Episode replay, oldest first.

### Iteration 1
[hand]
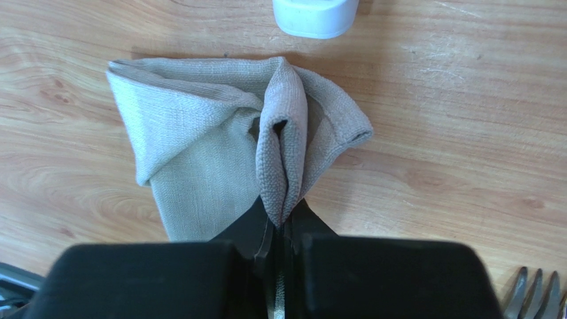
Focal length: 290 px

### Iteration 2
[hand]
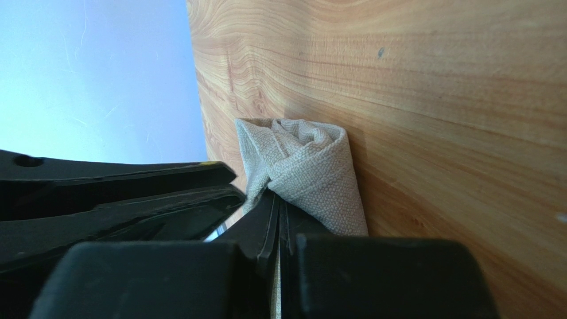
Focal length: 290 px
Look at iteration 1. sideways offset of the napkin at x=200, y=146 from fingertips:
left 45 millimetres
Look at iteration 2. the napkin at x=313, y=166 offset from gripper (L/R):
right 12 millimetres
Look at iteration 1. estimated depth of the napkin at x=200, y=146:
162 millimetres
